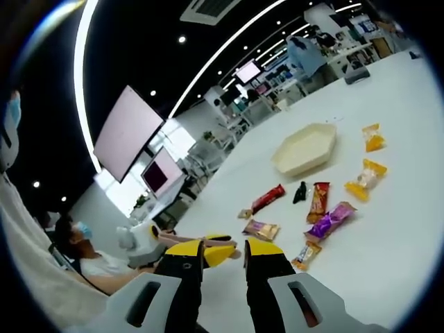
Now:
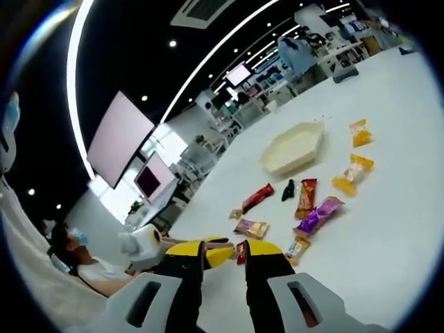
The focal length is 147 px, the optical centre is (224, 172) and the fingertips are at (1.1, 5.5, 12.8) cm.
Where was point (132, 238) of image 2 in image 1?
[129, 234]
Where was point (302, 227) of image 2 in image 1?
[314, 231]
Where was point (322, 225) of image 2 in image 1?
[334, 231]
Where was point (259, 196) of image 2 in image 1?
[269, 197]
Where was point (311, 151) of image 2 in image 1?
[324, 153]
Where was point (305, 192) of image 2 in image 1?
[318, 196]
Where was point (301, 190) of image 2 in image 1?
[313, 193]
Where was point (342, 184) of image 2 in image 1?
[355, 189]
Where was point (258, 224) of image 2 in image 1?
[268, 226]
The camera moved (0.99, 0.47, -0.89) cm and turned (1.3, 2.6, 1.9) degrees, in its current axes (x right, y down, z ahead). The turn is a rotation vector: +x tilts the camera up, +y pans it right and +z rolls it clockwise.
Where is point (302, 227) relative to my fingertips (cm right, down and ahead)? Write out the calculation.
Match in image 1: (314, 231)
Lens distortion: too large to triangulate
Depth ~ 18.1 cm
Right of the camera ~ 11.3 cm
Down from the camera ~ 8.0 cm
From the fingertips = (right, down, depth) - fingertips = (11.3, 8.0, 18.1) - (1.1, 5.5, 12.8) = (10.2, 2.5, 5.3) cm
Between the fingers? no
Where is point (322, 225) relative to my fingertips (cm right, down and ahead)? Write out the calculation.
Match in image 1: (334, 231)
Lens distortion: too large to triangulate
Depth ~ 17.0 cm
Right of the camera ~ 14.4 cm
Down from the camera ~ 7.9 cm
From the fingertips = (right, down, depth) - fingertips = (14.4, 7.9, 17.0) - (1.1, 5.5, 12.8) = (13.3, 2.4, 4.2) cm
Between the fingers? no
